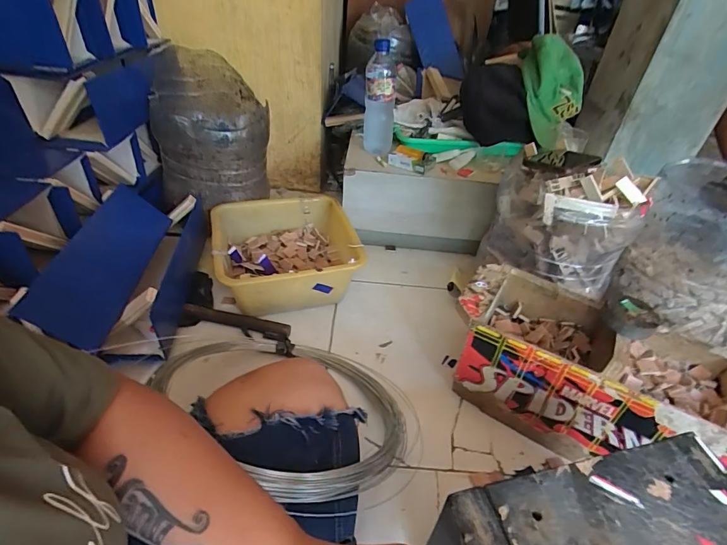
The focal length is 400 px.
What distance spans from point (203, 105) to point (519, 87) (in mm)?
719

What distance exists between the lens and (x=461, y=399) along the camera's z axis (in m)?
0.657

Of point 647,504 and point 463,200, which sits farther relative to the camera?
point 463,200

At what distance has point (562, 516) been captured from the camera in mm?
333

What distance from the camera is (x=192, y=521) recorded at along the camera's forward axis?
0.247 meters

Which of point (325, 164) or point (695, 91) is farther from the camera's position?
point (325, 164)

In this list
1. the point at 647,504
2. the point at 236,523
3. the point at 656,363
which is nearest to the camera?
the point at 236,523

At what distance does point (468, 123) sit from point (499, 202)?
32.4 centimetres

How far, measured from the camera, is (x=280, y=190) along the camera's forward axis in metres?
1.149

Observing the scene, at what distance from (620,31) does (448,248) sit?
0.742 meters

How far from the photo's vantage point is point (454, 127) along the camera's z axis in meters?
0.953

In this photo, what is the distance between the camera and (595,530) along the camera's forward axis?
1.072 feet

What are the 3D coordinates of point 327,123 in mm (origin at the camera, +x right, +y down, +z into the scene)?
(-96, -401, 1067)

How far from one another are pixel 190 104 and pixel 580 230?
2.792ft

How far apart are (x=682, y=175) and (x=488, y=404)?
0.577 metres

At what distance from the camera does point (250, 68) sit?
93.4 cm

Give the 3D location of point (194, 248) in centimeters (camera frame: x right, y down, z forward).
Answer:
(-34.6, -4.8, 80.9)

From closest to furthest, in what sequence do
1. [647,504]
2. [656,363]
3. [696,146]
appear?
[647,504]
[656,363]
[696,146]

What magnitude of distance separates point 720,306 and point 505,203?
39.2 centimetres

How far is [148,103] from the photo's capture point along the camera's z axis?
0.807 m

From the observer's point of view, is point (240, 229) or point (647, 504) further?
point (240, 229)

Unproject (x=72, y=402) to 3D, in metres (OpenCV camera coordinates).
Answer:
(-0.182, 0.081, 0.247)

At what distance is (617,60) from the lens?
3.449 feet
